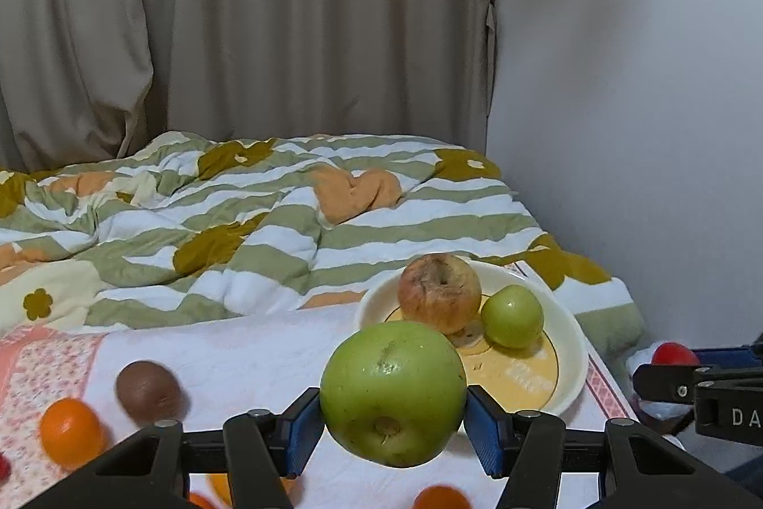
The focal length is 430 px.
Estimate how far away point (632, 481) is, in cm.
6.8
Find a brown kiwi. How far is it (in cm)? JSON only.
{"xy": [145, 391], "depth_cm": 27.5}
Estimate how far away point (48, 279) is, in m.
0.62
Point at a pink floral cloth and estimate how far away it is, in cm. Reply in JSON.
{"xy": [260, 353], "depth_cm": 36.0}
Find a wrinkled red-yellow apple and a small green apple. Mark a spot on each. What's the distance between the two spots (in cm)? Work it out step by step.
Wrinkled red-yellow apple: at (440, 290), depth ≈ 34.6 cm
Small green apple: at (511, 315), depth ≈ 35.2 cm
Gap in the image plane ≈ 6.5 cm
Depth gap = 35.2 - 34.6 = 0.6 cm
Total distance = sqrt(gap in the image plane^2 + depth gap^2) = sqrt(6.5^2 + 0.6^2) = 6.5 cm
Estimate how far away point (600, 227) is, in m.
0.92
